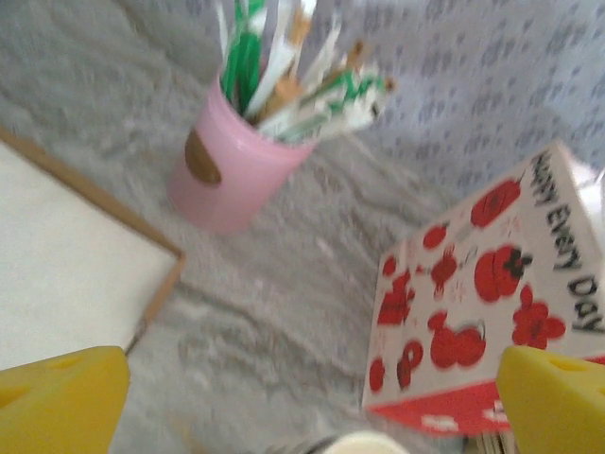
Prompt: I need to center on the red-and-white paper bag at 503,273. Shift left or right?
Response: right

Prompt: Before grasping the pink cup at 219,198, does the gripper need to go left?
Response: Yes.

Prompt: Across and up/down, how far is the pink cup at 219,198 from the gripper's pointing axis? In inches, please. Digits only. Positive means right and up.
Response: (-3.5, -2.2)

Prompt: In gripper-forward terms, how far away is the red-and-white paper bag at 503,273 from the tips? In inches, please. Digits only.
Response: 8.2

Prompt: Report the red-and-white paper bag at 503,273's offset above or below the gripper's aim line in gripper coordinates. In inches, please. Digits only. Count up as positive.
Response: -4.1

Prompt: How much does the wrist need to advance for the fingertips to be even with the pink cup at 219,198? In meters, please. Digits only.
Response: 0.265

